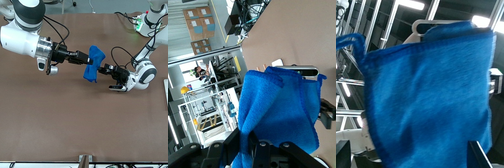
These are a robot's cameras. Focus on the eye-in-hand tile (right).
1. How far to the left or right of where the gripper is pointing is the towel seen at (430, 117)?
Right by 1.8 centimeters.
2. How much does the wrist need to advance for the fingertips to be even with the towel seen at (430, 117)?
1.0 centimeters.
